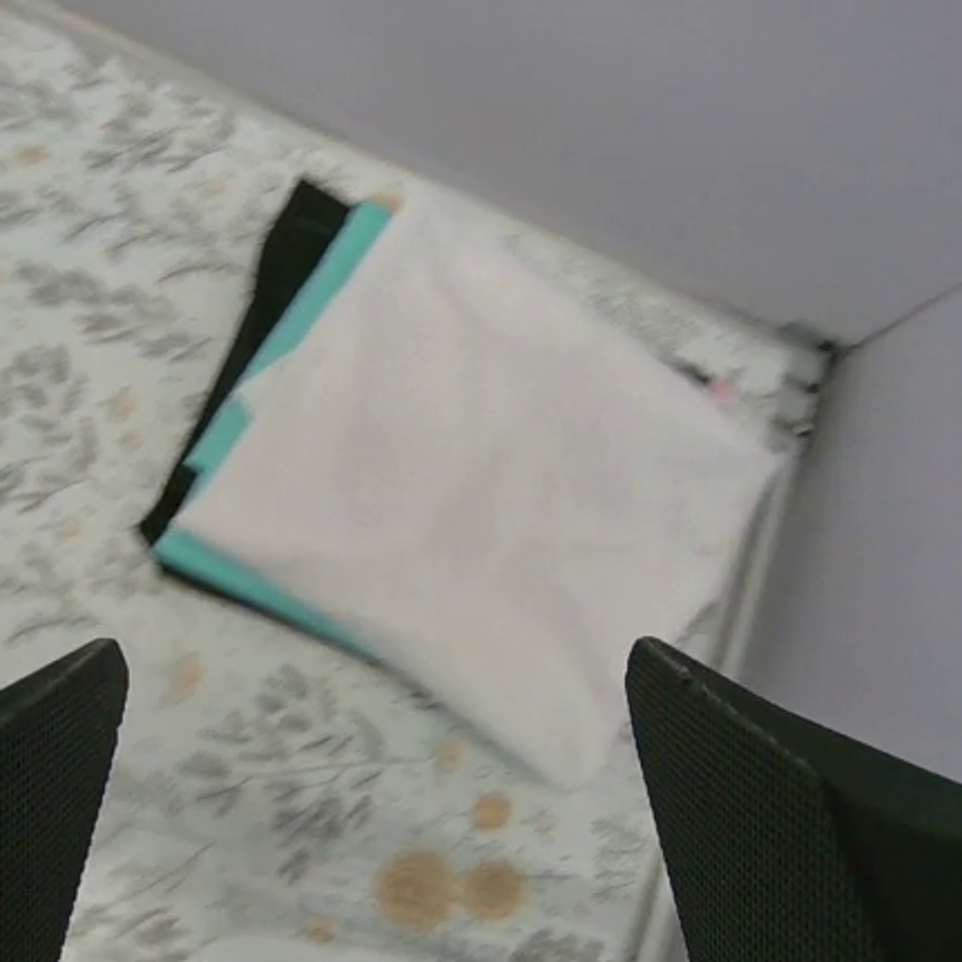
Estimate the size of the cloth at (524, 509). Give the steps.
Actual span: about 22.1 cm
Edges: (296, 351), (687, 622)
Span in the image = sqrt((687 - 296)^2 + (622 - 351)^2) = 476 px
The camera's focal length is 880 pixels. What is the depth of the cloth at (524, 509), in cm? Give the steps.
Distance from the camera = focal length * actual span / span in the image = 880 * 22.1 / 476 = 40.9 cm
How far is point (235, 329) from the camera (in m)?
0.469
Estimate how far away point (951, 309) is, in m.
0.457
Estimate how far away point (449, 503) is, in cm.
39.9
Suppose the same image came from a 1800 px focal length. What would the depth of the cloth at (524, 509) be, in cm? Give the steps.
Distance from the camera = focal length * actual span / span in the image = 1800 * 22.1 / 476 = 83.6 cm
